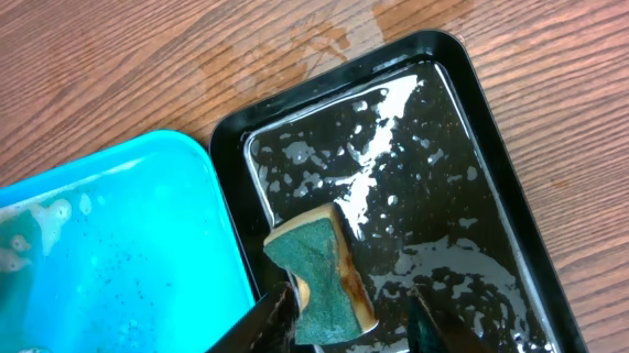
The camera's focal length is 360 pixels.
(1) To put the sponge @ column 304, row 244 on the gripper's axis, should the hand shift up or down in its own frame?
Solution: down
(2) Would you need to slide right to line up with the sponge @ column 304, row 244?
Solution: no
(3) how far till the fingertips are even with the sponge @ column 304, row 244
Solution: 14 centimetres
